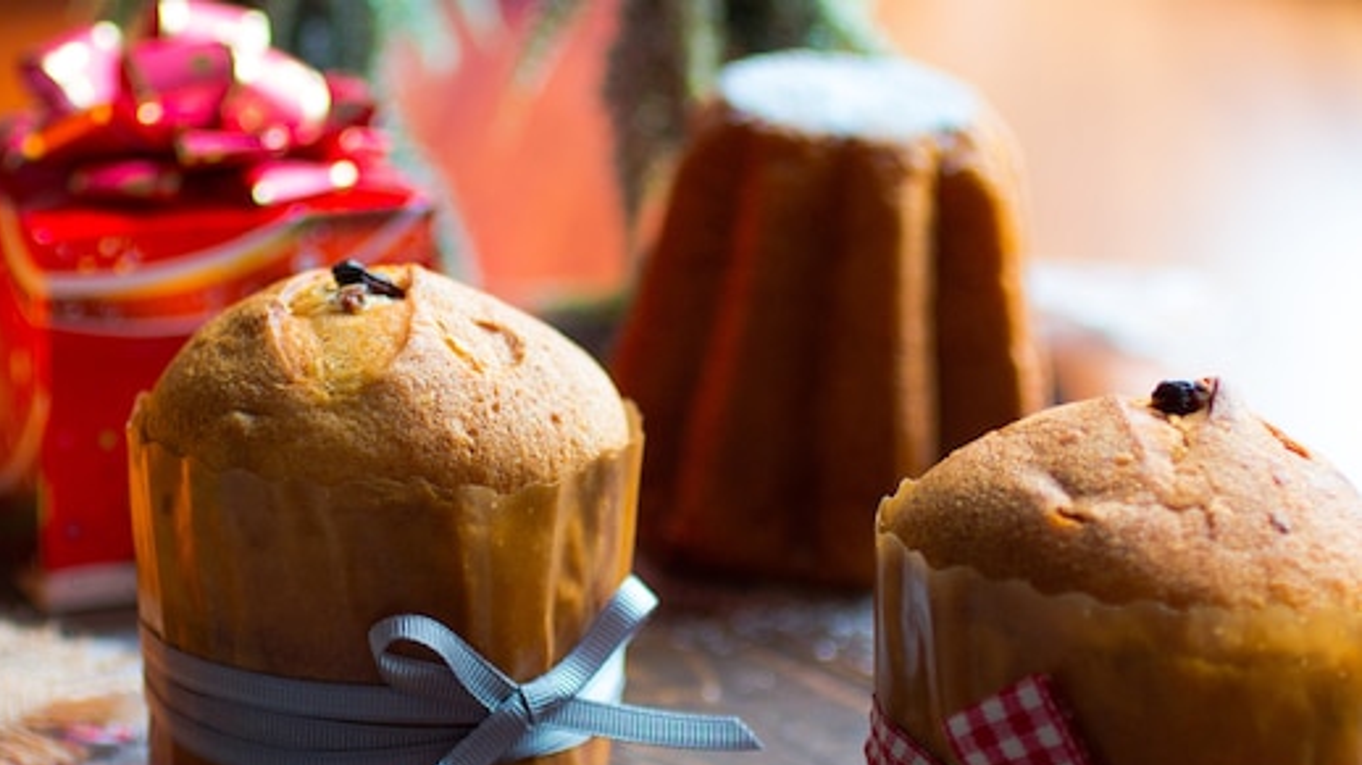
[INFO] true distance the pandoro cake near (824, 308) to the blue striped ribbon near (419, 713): 18 centimetres
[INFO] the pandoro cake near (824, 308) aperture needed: 8 centimetres
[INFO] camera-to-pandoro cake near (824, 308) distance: 64 centimetres
